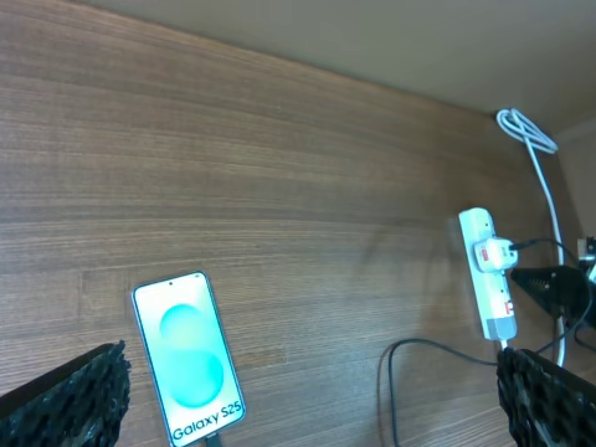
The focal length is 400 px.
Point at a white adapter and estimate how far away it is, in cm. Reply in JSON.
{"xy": [492, 256], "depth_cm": 58.9}
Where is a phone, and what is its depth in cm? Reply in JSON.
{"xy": [198, 386], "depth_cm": 36.3}
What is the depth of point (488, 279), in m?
0.614
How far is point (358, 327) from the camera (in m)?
0.487
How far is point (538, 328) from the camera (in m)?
0.686
